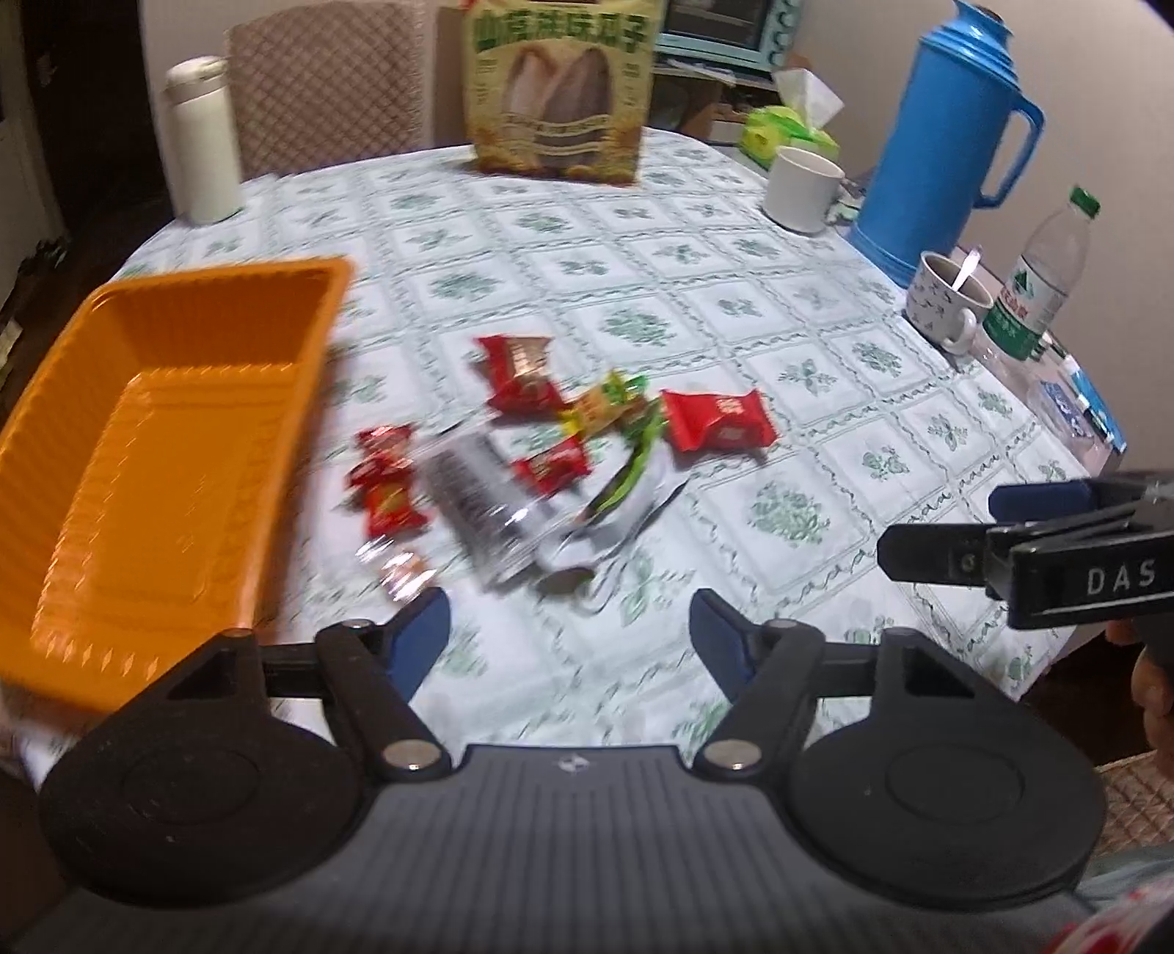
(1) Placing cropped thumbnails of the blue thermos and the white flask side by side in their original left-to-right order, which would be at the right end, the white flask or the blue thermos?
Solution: the blue thermos
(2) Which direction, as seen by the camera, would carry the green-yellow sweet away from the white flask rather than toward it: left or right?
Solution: right
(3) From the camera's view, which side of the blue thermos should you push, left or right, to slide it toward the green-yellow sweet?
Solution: right
